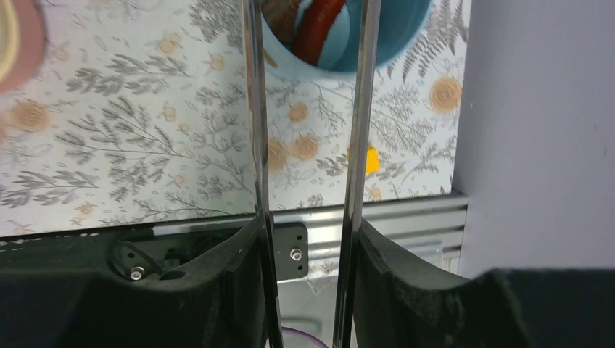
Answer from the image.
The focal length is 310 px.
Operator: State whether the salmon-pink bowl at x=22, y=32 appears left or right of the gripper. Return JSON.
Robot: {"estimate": "left"}
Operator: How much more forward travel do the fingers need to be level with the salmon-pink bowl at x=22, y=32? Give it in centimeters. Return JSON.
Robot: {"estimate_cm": 15.5}
